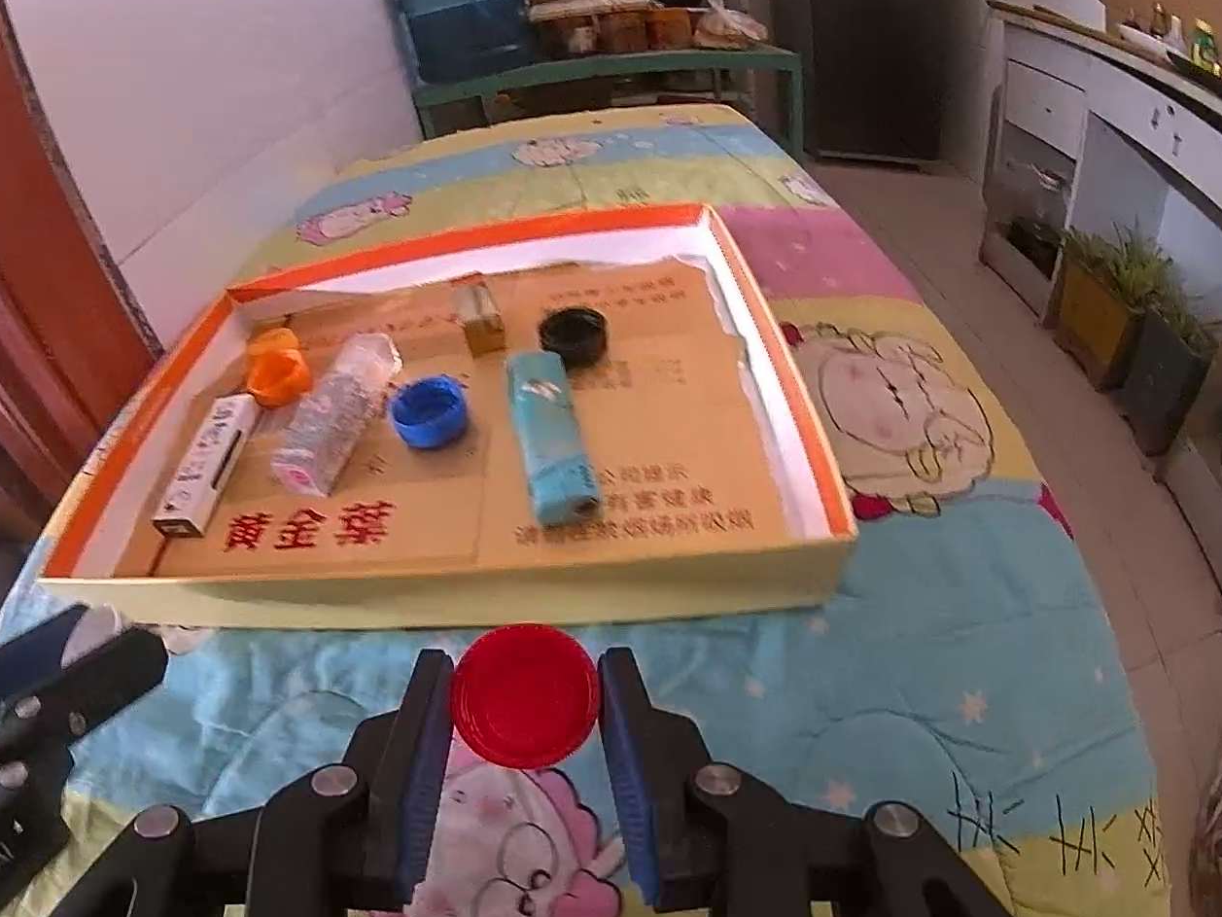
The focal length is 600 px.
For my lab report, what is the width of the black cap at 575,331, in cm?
2.8 cm
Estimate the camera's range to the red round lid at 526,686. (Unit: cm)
11.8 cm
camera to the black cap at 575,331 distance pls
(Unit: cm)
24.6 cm
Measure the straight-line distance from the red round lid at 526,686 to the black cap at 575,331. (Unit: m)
0.172 m
